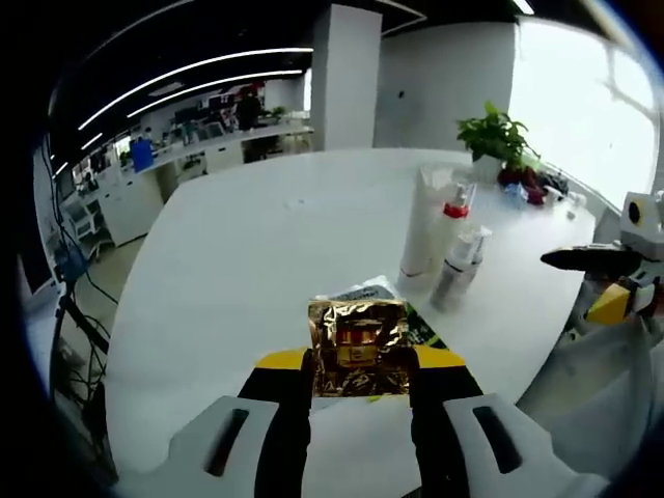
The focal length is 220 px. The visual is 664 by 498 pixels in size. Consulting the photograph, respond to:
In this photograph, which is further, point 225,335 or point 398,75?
point 398,75

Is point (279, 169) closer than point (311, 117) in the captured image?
Yes

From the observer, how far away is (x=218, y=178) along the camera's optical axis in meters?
0.756

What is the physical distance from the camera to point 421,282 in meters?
0.311

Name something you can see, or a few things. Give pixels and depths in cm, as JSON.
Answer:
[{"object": "crinkled gold foil sachet", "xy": [360, 347], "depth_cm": 12.2}]

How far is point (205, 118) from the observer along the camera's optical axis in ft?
10.109

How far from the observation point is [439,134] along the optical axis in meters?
2.386

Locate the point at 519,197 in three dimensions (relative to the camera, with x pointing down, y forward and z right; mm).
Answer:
(-211, 613, 604)

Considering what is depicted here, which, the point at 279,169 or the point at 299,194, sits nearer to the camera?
the point at 299,194

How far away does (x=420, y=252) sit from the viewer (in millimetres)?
277

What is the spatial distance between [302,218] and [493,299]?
1.372ft

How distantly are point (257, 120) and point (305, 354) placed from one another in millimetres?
3928

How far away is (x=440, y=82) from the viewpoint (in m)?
1.971

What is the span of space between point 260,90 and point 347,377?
5834 mm

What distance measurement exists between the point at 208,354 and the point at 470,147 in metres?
1.085

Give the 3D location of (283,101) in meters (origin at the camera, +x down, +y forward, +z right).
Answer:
(-3.777, 4.199, -1.706)

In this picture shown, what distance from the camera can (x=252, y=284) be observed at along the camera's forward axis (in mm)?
320

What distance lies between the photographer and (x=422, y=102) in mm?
2328
